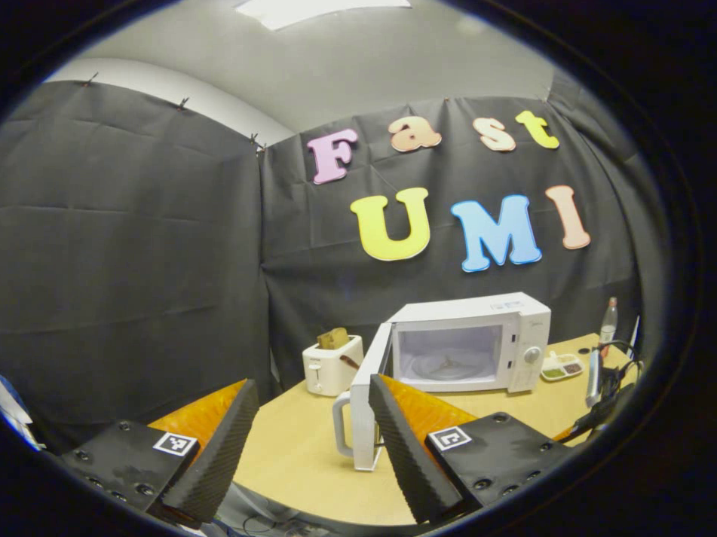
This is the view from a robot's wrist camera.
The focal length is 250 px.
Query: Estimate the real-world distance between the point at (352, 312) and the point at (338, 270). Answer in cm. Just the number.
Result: 22.0
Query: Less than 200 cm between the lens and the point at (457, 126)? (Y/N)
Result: Y
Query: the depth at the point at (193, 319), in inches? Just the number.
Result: 29.4
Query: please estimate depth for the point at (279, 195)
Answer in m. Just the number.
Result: 1.237
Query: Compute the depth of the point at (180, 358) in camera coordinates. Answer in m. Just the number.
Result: 0.649
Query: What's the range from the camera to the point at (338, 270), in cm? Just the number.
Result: 108.0
